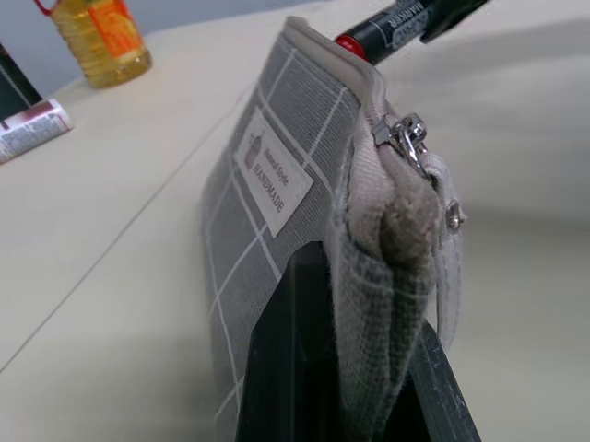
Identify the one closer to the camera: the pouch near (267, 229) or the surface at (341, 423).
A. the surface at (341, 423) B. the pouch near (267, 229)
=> A
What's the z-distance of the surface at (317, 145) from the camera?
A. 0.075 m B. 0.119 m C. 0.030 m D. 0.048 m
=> B
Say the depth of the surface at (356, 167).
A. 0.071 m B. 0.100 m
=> A
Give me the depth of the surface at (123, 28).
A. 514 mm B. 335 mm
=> A
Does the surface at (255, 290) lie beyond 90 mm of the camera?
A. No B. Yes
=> B
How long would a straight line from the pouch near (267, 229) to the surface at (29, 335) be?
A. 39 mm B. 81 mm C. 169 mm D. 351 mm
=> C
